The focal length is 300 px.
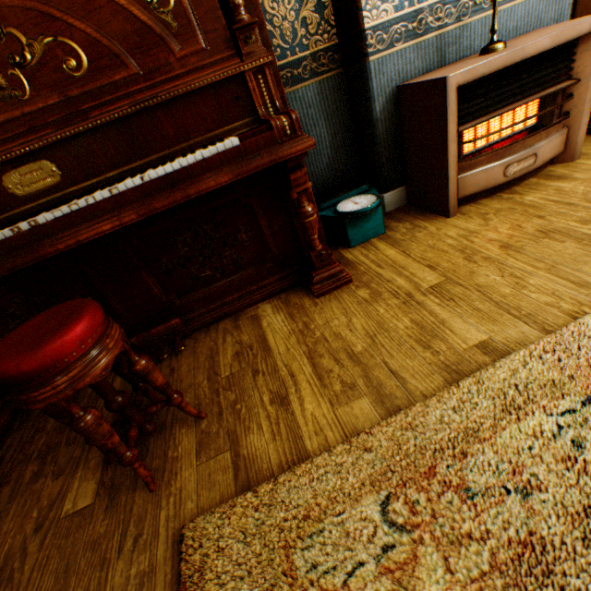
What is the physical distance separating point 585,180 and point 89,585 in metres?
3.44

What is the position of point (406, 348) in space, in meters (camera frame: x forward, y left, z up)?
(1.40, -0.53, -0.25)

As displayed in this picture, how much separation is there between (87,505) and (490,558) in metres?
1.50

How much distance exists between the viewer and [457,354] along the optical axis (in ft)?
4.24

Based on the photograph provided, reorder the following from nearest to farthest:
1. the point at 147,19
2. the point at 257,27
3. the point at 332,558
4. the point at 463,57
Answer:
the point at 332,558, the point at 147,19, the point at 257,27, the point at 463,57

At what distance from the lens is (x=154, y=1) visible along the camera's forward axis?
124 centimetres

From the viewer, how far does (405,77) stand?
216 cm

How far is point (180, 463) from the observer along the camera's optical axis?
1.29 metres

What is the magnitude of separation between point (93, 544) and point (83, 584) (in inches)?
4.6

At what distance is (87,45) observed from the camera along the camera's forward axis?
1239 mm

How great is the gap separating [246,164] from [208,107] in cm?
38

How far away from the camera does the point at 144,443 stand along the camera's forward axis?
1.43 metres

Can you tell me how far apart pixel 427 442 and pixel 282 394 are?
25.6 inches

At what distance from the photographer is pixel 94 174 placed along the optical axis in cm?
142

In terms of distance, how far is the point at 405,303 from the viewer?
1.64m

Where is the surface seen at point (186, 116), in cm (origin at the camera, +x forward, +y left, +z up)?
(142, 53, 86)

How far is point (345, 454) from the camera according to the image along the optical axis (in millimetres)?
1066

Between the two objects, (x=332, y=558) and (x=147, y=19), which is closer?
(x=332, y=558)

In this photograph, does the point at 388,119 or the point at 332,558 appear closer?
the point at 332,558

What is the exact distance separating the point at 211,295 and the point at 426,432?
1.50 meters

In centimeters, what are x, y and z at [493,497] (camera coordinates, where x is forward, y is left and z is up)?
(85, -57, -58)

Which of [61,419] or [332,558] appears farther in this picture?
[61,419]

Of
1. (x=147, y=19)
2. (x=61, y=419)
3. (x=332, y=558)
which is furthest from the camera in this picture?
(x=147, y=19)
